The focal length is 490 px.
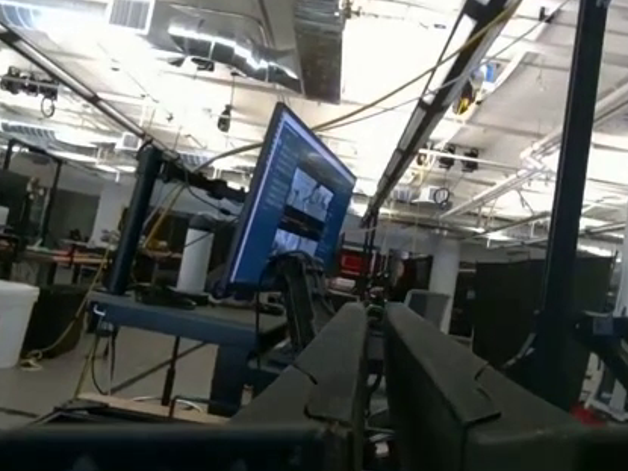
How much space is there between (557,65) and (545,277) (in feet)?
10.53

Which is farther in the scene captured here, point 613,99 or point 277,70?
point 277,70

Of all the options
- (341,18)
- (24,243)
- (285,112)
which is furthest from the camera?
(24,243)

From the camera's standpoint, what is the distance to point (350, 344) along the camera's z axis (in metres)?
0.08

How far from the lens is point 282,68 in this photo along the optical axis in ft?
12.63

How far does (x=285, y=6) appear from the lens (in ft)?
11.26

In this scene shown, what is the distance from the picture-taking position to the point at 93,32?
154.60 inches

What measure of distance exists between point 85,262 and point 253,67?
2.66 meters

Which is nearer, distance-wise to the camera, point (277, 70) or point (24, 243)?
point (277, 70)

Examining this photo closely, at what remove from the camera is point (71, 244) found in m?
5.10

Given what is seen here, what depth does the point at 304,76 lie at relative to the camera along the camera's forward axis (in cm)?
396.5

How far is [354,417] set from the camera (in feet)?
0.20

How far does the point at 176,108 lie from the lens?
5176 millimetres

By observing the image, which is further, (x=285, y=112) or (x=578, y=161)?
(x=285, y=112)

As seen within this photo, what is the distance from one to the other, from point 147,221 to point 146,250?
12.5cm

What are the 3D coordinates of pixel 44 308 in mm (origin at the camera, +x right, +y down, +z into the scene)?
(-2469, 667, 4558)

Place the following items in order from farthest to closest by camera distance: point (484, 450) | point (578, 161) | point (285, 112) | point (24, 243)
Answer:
point (24, 243)
point (285, 112)
point (578, 161)
point (484, 450)

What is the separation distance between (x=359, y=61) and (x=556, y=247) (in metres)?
3.47

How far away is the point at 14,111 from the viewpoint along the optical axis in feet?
17.19

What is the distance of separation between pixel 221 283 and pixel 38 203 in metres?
4.72

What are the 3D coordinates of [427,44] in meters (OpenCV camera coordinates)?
(0.831, -1.393, 3.549)

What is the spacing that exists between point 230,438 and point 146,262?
60.84 inches

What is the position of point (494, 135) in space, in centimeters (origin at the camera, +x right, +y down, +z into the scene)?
(178.8, -99.0, 479.5)
